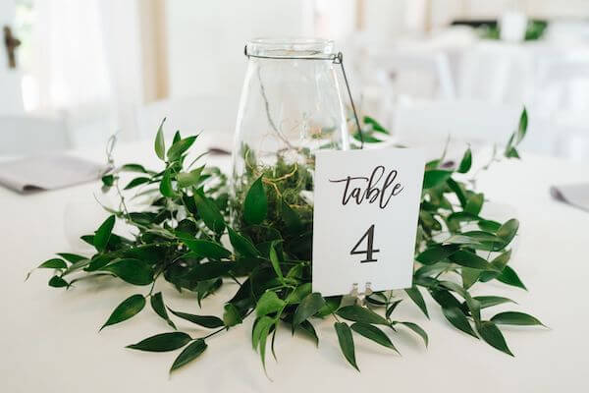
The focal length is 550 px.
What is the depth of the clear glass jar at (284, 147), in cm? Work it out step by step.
Edges: (291, 39), (291, 236)
Real size ≈ 22.5 cm
Size in the image = 236 - 39 = 197 px
Distance = focal length · real size / size in the image = 550 · 22.5 / 197 = 62.8 cm
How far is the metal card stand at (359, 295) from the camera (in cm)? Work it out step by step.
Edges: (364, 283), (364, 305)
Real size ≈ 2.3 cm
Size in the image = 305 - 283 = 22 px
Distance = focal length · real size / size in the image = 550 · 2.3 / 22 = 57.5 cm
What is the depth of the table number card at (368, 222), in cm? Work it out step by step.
Edges: (364, 149), (364, 293)
Real size ≈ 14.1 cm
Size in the image = 293 - 149 = 144 px
Distance = focal length · real size / size in the image = 550 · 14.1 / 144 = 53.9 cm
